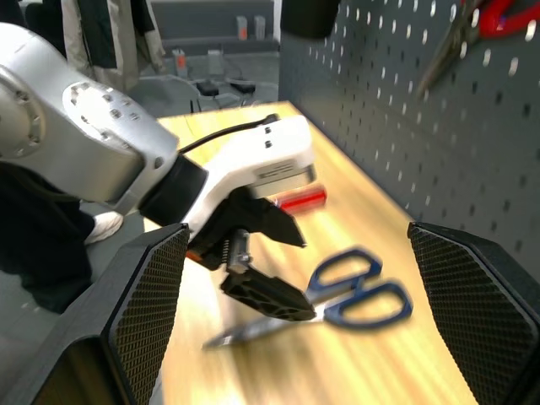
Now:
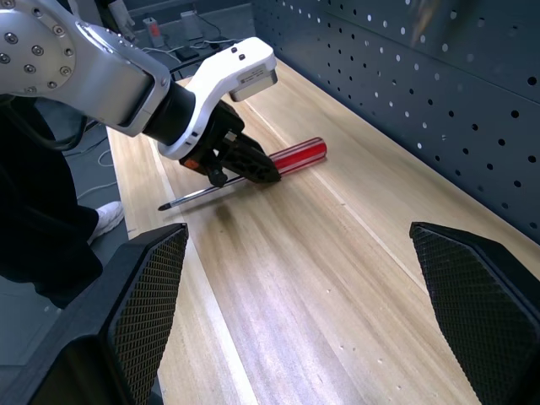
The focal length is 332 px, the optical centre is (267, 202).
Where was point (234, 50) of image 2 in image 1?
moved
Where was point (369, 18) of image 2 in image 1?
[379, 92]
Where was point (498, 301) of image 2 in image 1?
on the gripper
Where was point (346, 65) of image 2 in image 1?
[355, 124]
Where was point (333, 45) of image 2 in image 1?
[346, 106]
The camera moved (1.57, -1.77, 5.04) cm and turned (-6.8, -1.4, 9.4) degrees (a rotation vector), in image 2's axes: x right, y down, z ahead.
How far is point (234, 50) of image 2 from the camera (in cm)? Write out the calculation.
Match in image 1: it moved, so can't triangulate
Depth by eye ≈ 27.9 cm
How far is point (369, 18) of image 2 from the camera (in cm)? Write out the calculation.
Match in image 1: (379, 92)
Lens distortion: small
With the camera's turn undone = (379, 92) rotated by (6.8, 1.4, -9.4) degrees = (370, 26)
Parallax in y = 26 - 18 = 8 px, too small to triangulate
Depth by eye ≈ 34.6 cm
